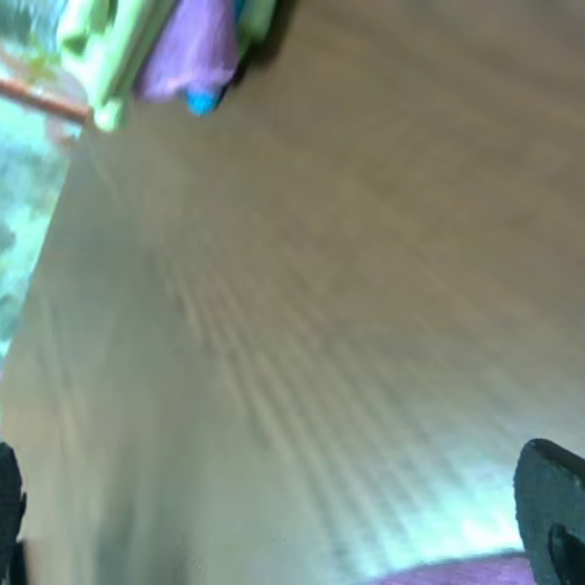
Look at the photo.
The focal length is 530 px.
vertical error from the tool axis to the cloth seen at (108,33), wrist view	Up by 8 cm
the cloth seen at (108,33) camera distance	35 cm
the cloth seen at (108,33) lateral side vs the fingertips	Left
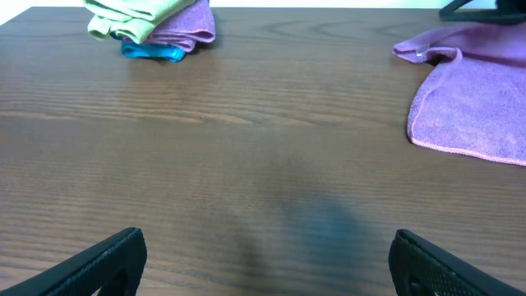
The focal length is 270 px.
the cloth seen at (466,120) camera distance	31 cm
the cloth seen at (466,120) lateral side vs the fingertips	Right
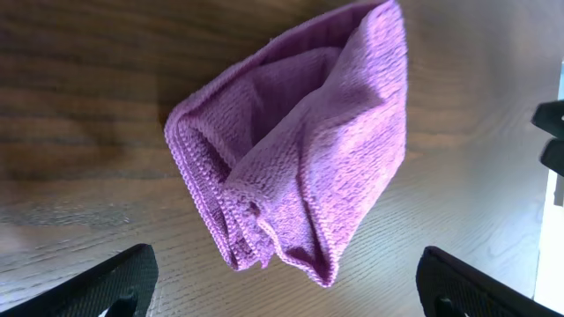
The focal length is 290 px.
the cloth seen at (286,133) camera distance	12 cm
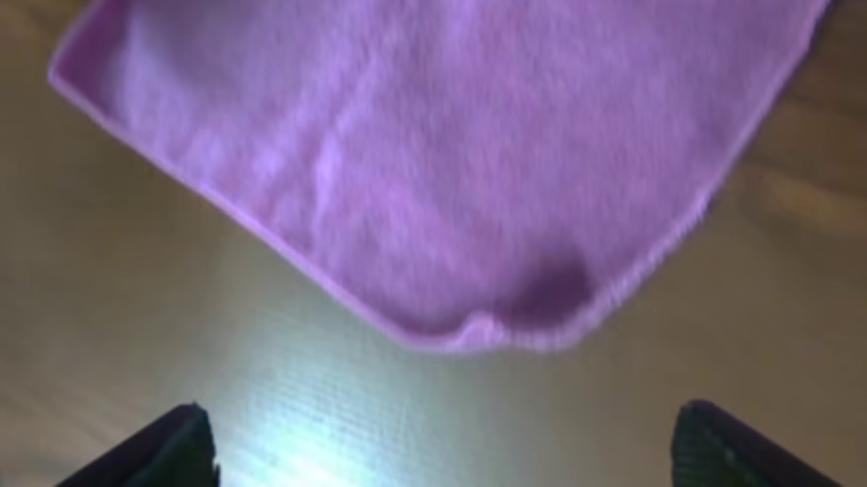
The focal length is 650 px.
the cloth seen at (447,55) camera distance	28 cm
